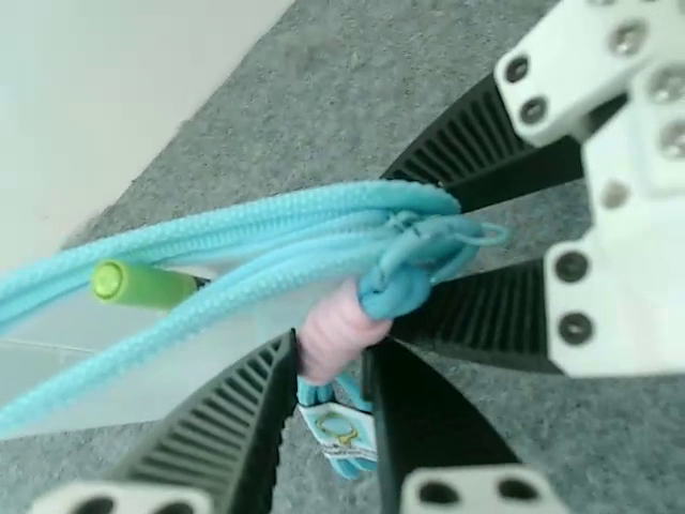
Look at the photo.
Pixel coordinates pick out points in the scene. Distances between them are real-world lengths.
Prompt: Determine the distance from point x=672, y=407 to point x=660, y=95.
Response: Somewhere around 8.0 inches.

Prompt: Along the viewing direction, how far away is point x=672, y=407?
Response: Around 8.5 inches.

Prompt: Give the depth of point x=471, y=133 relative to the camera.
Response: That's 4.1 inches.

Prompt: What is the distance between the camera and point x=658, y=239?
Response: The camera is 2.7 inches from point x=658, y=239.

Prompt: What distance is point x=134, y=31 from the camera at?
Response: Point x=134, y=31 sits about 16.5 inches away.

Prompt: In this photo, does point x=650, y=144 lie less than 4 inches from the point the shot was taken from?
Response: Yep

